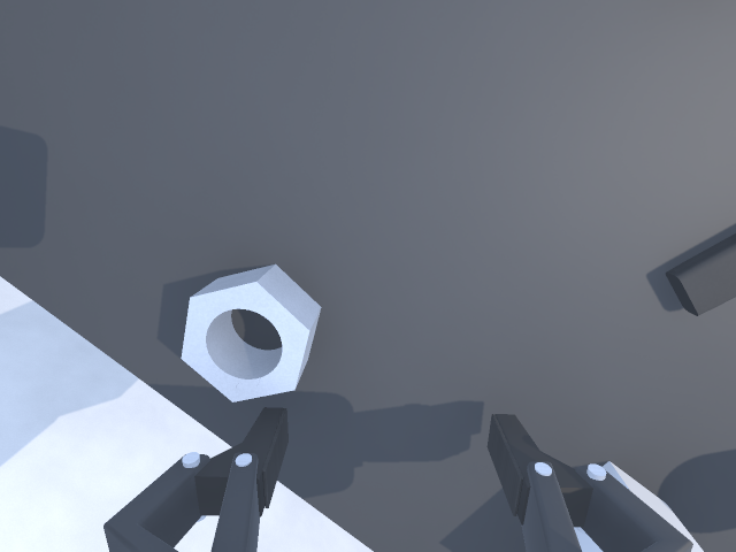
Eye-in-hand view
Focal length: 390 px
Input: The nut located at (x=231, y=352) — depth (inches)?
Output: 5.4 in
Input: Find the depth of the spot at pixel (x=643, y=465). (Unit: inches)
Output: 6.0 in
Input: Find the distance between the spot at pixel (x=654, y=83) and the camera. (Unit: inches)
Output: 4.5 in
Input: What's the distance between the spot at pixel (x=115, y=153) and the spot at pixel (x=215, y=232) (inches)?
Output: 1.6 in
